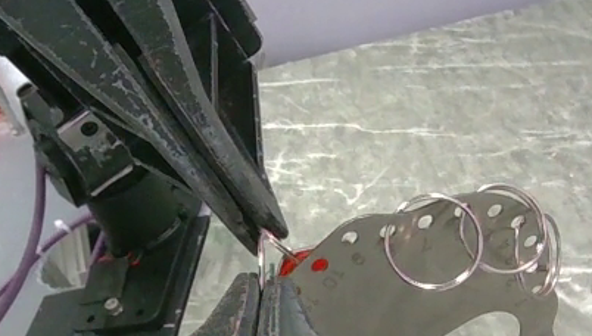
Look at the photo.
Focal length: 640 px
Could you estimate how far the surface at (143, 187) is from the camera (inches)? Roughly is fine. About 18 in.
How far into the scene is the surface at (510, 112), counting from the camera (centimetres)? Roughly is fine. Around 52 cm.
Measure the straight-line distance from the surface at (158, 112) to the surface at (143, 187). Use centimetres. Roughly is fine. About 31 cm, straight-line.
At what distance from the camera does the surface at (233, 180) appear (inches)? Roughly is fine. Maybe 6 in.
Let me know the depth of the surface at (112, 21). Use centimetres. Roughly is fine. I'd say 17 cm.
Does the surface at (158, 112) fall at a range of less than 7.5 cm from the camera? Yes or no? No.
